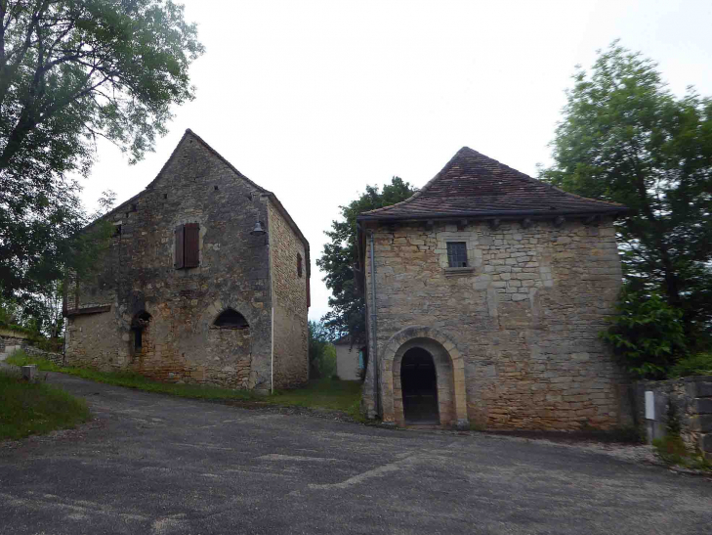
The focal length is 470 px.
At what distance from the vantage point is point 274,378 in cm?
1488

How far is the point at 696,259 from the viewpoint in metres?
13.3

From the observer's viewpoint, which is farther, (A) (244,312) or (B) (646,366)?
(A) (244,312)

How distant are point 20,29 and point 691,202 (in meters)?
17.5

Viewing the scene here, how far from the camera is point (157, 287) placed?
1613 cm

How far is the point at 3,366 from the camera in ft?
39.5

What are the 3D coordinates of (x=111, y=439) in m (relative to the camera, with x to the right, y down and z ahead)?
(-4.13, 2.91, 7.87)

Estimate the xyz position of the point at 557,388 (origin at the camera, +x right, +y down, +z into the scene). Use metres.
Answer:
(4.75, 2.86, 10.99)

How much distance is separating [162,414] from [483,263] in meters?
8.43

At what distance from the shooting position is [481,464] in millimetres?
7112

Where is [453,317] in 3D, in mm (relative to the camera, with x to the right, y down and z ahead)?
(2391, 1221, 11401)

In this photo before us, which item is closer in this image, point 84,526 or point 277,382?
point 84,526

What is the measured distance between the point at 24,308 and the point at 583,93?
1724 cm

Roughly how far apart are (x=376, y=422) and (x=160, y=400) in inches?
239

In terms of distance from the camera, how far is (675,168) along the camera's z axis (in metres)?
13.5

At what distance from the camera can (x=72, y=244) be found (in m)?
9.84

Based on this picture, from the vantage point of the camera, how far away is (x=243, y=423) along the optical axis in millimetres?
9919

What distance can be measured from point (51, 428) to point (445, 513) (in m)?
7.35

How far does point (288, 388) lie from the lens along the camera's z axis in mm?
16356

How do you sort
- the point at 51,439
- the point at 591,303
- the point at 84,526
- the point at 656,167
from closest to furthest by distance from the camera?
1. the point at 84,526
2. the point at 51,439
3. the point at 591,303
4. the point at 656,167

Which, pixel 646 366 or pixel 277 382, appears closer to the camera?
pixel 646 366

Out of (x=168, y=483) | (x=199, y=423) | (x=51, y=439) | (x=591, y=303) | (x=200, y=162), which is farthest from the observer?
(x=200, y=162)

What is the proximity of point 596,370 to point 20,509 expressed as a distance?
11.1m
